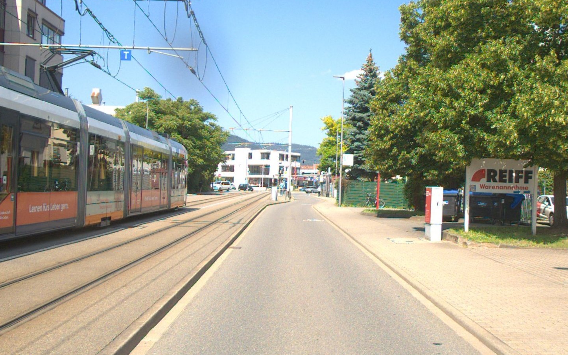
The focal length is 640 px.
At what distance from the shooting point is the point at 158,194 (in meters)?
25.8

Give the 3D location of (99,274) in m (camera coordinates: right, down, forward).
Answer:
(-2.73, 1.37, 9.47)

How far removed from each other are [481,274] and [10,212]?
8.71 m

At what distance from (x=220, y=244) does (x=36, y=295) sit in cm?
778

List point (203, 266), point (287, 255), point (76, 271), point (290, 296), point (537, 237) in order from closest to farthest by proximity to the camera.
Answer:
point (290, 296), point (76, 271), point (203, 266), point (287, 255), point (537, 237)

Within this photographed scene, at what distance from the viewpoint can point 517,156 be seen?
669 inches

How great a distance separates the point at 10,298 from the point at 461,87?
548 inches

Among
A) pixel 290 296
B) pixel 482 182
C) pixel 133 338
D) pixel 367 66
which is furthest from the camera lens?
pixel 367 66

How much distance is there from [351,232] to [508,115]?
6230mm

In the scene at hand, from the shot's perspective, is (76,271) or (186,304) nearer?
(186,304)

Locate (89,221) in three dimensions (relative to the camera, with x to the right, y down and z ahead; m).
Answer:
(-5.11, 1.12, 16.92)

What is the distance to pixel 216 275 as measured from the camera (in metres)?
11.0

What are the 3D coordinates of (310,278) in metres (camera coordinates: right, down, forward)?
(0.45, 1.64, 10.78)

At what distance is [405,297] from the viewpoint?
9124 mm

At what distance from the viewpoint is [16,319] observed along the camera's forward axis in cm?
645

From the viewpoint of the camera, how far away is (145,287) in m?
8.71

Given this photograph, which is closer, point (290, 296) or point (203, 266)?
point (290, 296)

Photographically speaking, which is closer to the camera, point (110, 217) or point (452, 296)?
point (452, 296)

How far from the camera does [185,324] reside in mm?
7163

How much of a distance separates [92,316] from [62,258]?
5.05m

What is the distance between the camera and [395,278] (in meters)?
10.9

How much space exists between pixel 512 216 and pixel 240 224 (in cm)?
1164

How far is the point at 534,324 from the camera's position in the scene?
7.09 meters
